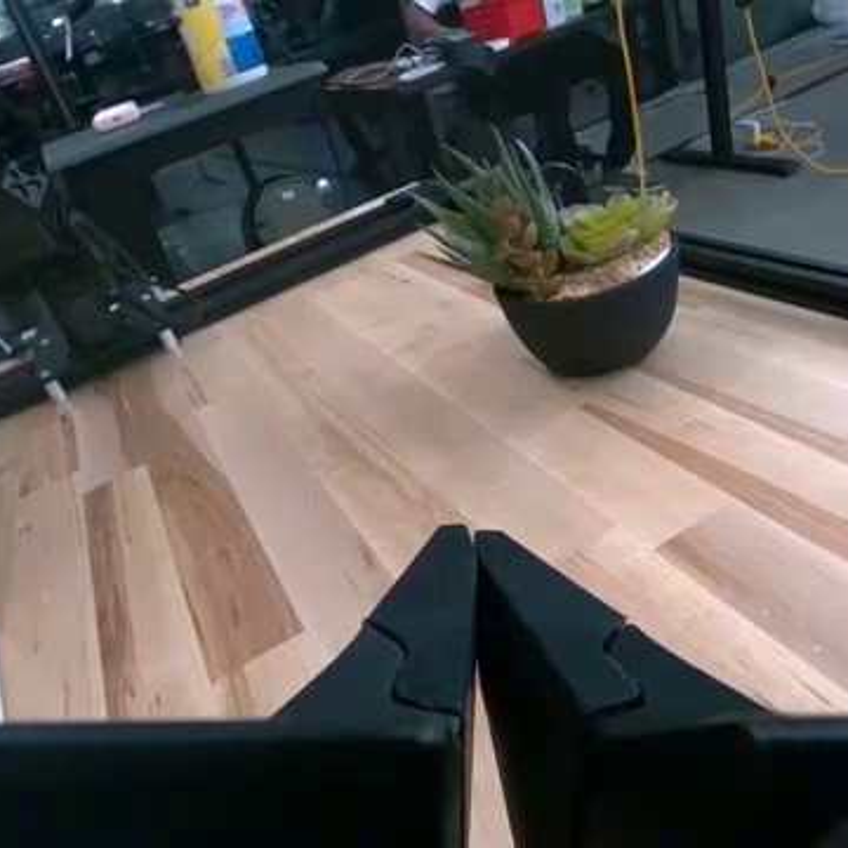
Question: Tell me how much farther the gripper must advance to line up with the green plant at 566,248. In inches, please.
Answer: Estimated 12.6 inches.

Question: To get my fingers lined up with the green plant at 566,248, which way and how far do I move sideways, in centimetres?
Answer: 7.3 centimetres right or so.

